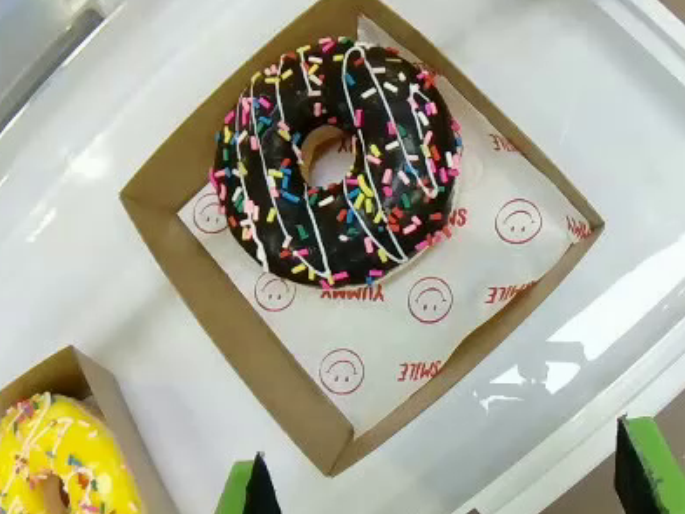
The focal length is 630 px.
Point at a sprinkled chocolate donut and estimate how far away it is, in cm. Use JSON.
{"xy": [347, 232], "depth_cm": 21.4}
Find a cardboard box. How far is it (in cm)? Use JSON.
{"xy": [169, 176], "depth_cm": 24.7}
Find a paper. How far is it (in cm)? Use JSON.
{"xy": [372, 345], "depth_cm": 24.5}
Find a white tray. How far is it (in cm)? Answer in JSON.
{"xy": [23, 263], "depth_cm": 28.1}
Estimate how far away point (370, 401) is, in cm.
24.1
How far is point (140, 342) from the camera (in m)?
0.262
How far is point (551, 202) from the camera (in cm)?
23.6
